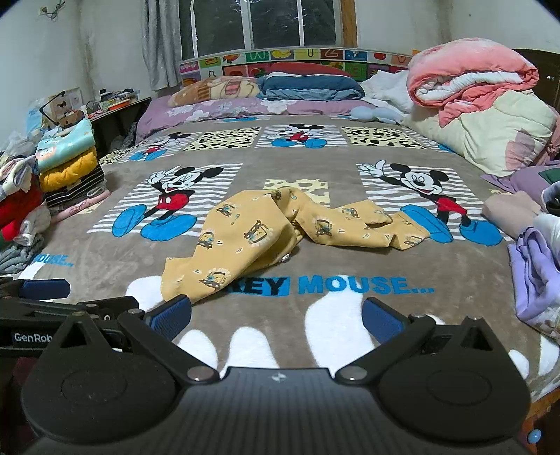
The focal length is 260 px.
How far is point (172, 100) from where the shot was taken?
1451 millimetres

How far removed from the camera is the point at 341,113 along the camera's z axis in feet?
4.126

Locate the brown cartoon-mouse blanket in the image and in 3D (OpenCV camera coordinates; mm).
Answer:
(350,315), at (88, 95, 295)

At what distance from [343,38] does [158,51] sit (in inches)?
53.85

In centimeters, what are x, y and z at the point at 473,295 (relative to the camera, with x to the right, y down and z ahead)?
(27.5, 8.4, 28.1)

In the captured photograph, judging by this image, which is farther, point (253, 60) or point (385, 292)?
point (253, 60)

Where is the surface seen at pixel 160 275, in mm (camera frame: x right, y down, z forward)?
(-177, 60, 365)

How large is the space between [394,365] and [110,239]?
0.538m

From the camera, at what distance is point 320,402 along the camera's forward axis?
47mm

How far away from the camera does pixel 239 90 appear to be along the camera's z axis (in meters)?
1.366

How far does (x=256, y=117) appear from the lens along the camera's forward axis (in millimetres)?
1287

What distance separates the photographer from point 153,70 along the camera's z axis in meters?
1.503

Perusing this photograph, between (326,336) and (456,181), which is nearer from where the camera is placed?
(326,336)

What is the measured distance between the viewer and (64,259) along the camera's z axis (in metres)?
0.410

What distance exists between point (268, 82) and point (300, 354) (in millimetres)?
1437

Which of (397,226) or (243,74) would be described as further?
(243,74)

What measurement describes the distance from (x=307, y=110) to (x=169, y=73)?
3.759 feet

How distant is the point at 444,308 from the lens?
27.8 cm
